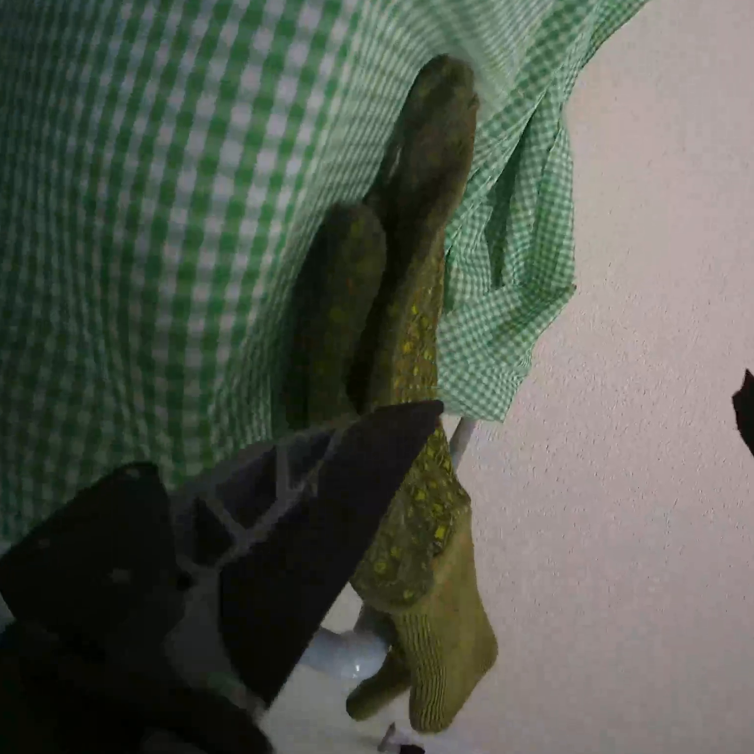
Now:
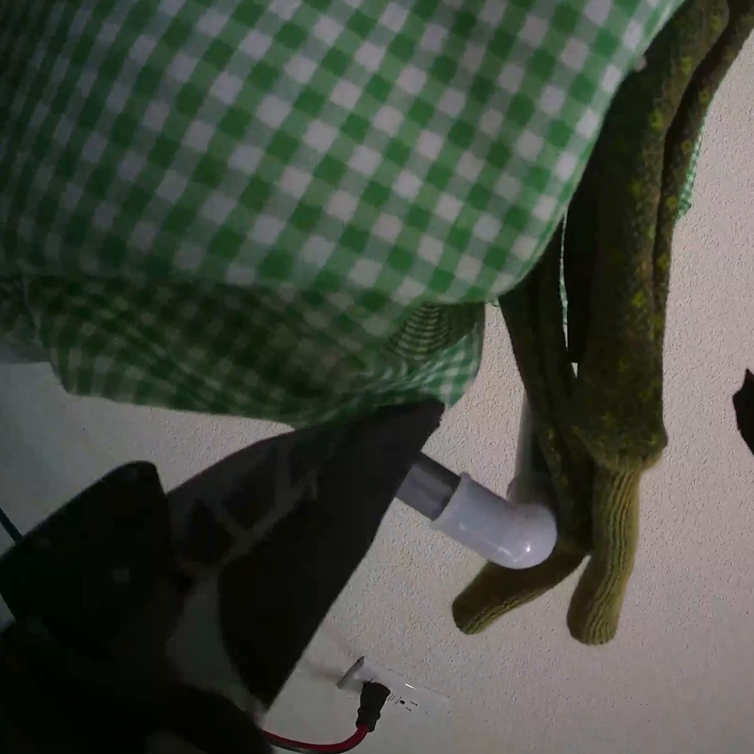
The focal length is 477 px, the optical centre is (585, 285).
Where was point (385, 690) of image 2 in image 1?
[420, 751]
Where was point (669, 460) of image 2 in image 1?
[638, 508]
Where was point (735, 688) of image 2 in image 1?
out of view
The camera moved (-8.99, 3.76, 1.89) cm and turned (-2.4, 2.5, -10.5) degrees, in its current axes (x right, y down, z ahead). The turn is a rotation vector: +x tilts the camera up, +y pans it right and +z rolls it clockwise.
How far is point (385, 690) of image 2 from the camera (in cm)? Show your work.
In image 1: (420, 751)
Lens distortion: too large to triangulate
Depth by eye: about 45.7 cm
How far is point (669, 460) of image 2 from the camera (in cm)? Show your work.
In image 1: (638, 508)
Lens distortion: small
Corrected for the turn = (638, 508) rotated by (2.4, -2.5, 10.5) degrees = (578, 488)
Shift in x = 578 - 669 = -91 px
Pixels from centre = 578 - 585 = -7 px
Depth = (focal length * move right - pixels from centre * move ahead) / shift = (477 * (-8.99) - (-7) * 1.89) / (-91) = (-4288.23 - (-13.23)) / (-91) = -4275 / (-91) = 47.0 cm
